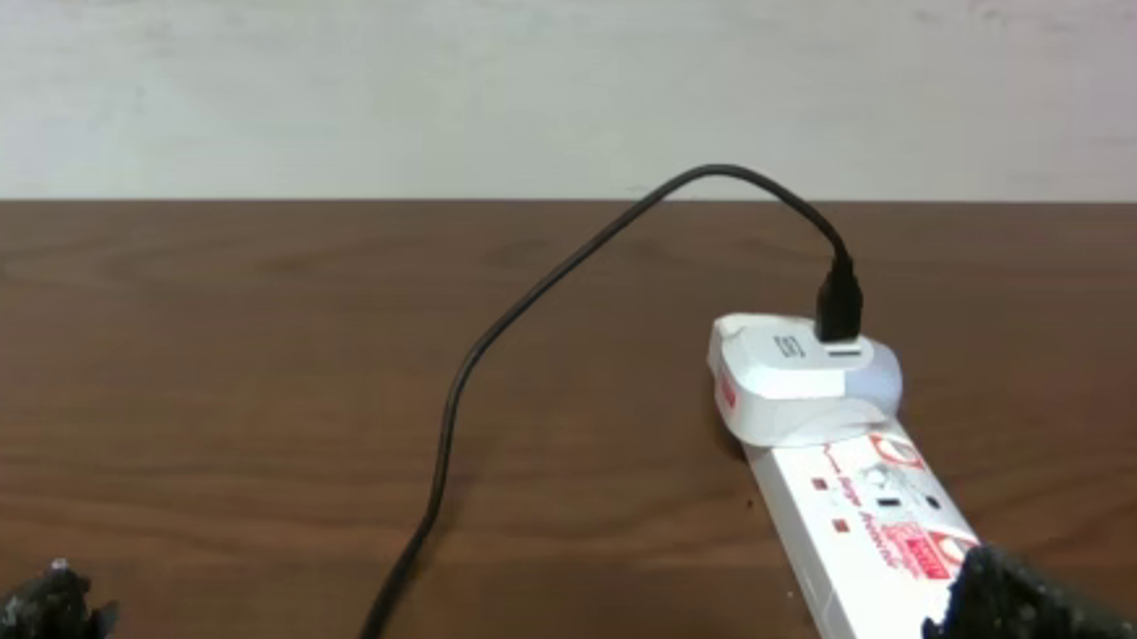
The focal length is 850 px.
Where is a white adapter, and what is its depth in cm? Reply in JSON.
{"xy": [874, 530], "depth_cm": 29.8}
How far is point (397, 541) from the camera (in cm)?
33.0
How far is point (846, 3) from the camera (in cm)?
54.3
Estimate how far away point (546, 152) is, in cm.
59.8
